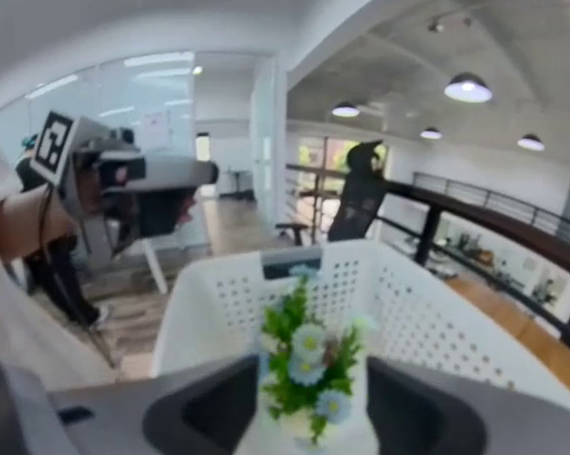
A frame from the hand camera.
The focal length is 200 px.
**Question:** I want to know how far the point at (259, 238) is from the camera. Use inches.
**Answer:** 115.7

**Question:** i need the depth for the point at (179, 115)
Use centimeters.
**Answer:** 212.5

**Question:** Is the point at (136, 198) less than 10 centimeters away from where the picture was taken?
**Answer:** No.

